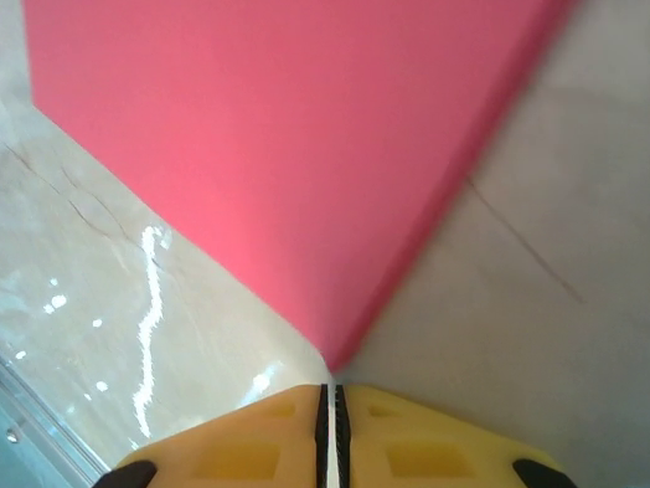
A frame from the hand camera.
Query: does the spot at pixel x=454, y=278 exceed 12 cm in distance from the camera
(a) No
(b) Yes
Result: a
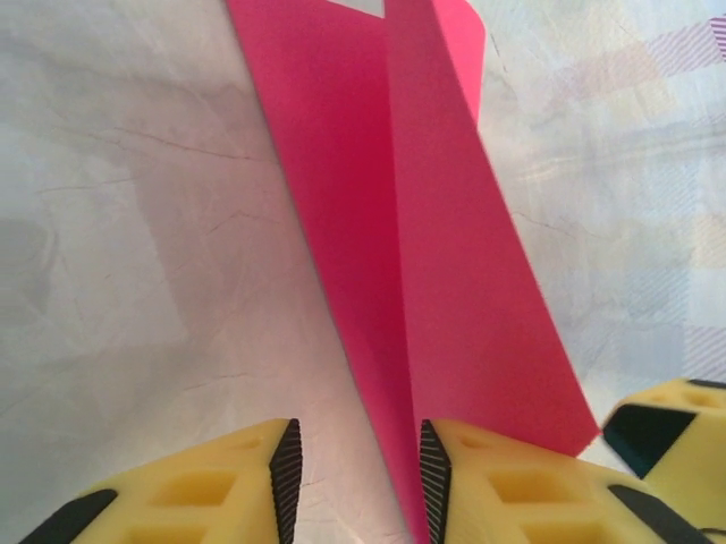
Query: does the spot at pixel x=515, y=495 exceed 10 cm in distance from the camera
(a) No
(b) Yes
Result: a
